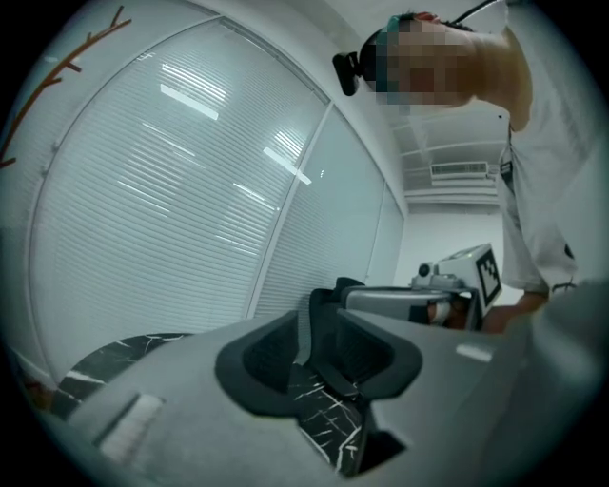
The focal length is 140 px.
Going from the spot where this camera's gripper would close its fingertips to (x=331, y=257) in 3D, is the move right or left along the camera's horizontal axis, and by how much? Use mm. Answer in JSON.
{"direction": "right", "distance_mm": 183}

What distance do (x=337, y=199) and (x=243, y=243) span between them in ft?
2.50

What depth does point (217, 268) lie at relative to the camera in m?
0.59

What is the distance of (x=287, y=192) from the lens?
0.81 meters

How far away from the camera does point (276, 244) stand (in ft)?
2.56

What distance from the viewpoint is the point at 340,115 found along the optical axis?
1.05m

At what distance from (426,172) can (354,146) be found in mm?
1854

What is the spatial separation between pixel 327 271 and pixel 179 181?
1035 mm

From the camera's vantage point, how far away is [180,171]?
17.75 inches

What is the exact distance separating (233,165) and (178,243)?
43.4 cm

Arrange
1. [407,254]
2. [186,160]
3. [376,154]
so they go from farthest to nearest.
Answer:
[407,254]
[376,154]
[186,160]

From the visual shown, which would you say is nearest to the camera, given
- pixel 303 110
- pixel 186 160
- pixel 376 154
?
pixel 186 160

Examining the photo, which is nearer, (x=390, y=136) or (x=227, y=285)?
(x=227, y=285)

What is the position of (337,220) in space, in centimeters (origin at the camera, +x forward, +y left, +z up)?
(109.0, -23.8, 16.6)

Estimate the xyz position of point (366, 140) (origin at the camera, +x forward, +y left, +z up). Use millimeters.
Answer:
(1302, -653, 1100)

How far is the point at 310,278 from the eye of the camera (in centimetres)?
95.5

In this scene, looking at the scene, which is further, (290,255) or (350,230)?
(350,230)

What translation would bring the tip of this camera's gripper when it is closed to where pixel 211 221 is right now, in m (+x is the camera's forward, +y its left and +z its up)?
(0.457, 0.428, 0.144)

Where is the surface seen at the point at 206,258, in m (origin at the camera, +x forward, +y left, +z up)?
(0.558, 0.444, -0.074)

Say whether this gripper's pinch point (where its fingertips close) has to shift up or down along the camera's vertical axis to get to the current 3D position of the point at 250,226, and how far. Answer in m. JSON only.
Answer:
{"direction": "up", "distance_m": 0.127}

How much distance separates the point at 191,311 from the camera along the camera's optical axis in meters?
0.51

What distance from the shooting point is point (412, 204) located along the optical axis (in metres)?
2.40

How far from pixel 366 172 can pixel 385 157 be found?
0.64 meters

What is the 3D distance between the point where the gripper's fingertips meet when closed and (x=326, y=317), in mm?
928

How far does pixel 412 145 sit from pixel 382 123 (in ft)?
2.36

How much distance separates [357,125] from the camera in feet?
3.90

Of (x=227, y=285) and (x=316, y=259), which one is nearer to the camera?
(x=227, y=285)
